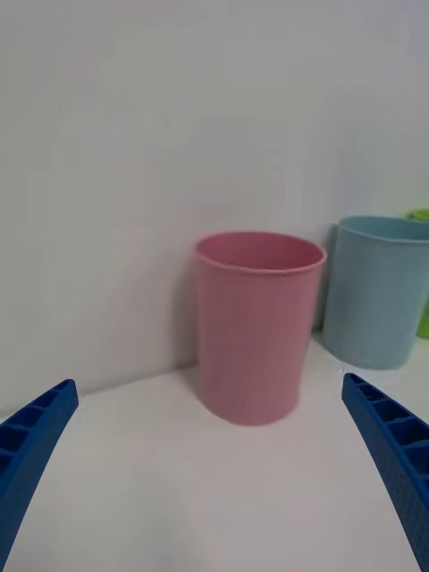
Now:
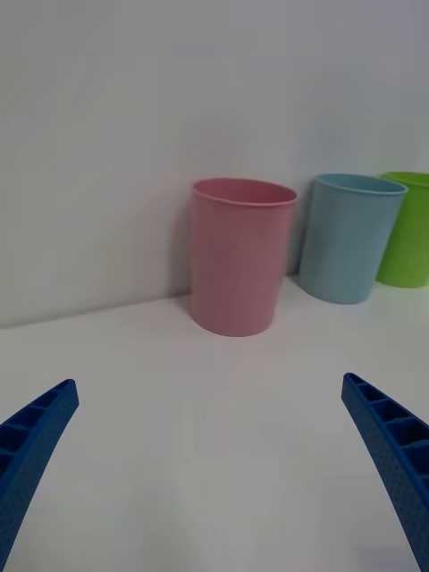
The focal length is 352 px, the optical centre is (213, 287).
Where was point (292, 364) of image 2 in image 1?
[328, 466]
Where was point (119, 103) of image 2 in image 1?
[103, 156]
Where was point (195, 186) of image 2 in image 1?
[199, 247]
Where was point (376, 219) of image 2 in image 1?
[416, 272]
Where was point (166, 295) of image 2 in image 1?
[169, 368]
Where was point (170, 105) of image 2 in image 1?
[164, 155]
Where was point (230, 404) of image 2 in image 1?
[251, 541]
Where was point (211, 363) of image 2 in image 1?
[224, 469]
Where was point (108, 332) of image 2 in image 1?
[98, 425]
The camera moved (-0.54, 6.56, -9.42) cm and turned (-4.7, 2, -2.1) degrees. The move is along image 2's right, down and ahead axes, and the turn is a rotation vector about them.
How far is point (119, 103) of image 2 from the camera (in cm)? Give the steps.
In image 1: (103, 156)
Lens distortion: small
Corrected for the turn = (103, 156) rotated by (4.7, -2, 2.1) degrees = (91, 116)
Disparity in x = 91 - 119 = -28 px
Pixels from centre = 91 - 213 = -122 px
Depth = (focal length * move right - pixels from centre * move ahead) / disparity = (352 * (-0.54) - (-122) * (-9.42)) / (-28) = (-190.08 - 1149.24) / (-28) = -1339.32 / (-28) = 47.8 cm
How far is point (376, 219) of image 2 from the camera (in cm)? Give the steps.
In image 1: (416, 272)
Lens distortion: small
Corrected for the turn = (416, 272) rotated by (4.7, -2, 2.1) degrees = (402, 251)
Disparity in y = 251 - 219 = 32 px
Pixels from centre = 251 - 287 = -36 px
Depth = (focal length * move down - pixels from centre * move ahead) / disparity = (352 * 6.56 - (-36) * (-9.42)) / 32 = (2309.12 - 339.12) / 32 = 1970 / 32 = 61.6 cm
